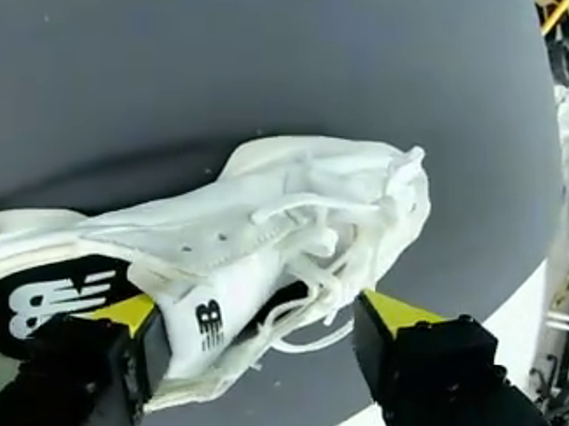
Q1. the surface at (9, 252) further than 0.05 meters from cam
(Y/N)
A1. Y

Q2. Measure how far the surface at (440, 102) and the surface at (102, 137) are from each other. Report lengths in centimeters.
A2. around 26.9 centimeters

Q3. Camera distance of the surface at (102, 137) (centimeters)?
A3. around 18.0 centimeters

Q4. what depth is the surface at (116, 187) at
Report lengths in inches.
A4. around 7.4 inches

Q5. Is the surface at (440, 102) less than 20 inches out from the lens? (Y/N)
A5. Y

